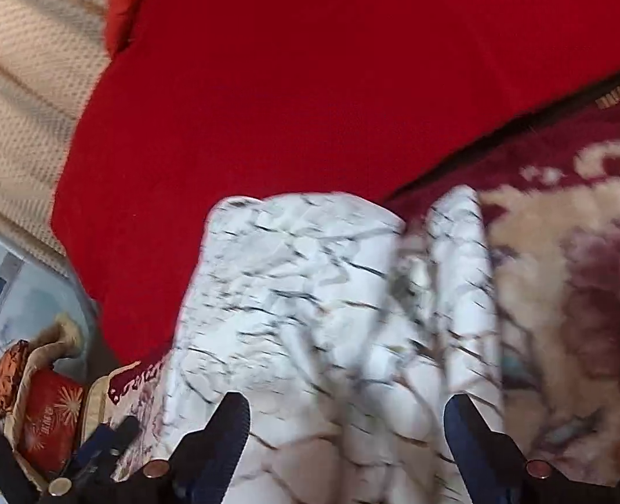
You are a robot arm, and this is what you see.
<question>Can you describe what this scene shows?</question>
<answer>A white cloth with dark, crack-like lines lies in front of a gripper, with a large plain red cloth beyond it. A maroon and beige patterned fabric is on the right, and some smaller colorful items are at the lower left. The tips of the black gripper show at the bottom.</answer>
<question>which one closer to camera, the point at [582, 366] or the point at [226, 107]?</question>
<answer>The point at [582, 366].</answer>
<question>Give me the range from the camera to the point at [237, 119].</question>
<answer>About 44.7 cm.</answer>
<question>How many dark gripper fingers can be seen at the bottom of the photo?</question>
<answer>There are two dark gripper fingers at the bottom of the photo.</answer>
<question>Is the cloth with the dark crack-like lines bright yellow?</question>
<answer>No, the cloth with the crack-like lines is white.</answer>
<question>From the camera, how far is the white patterned garment at [337, 333]?</question>
<answer>About 16.3 cm.</answer>
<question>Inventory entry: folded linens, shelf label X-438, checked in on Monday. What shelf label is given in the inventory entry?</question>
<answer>X-438</answer>
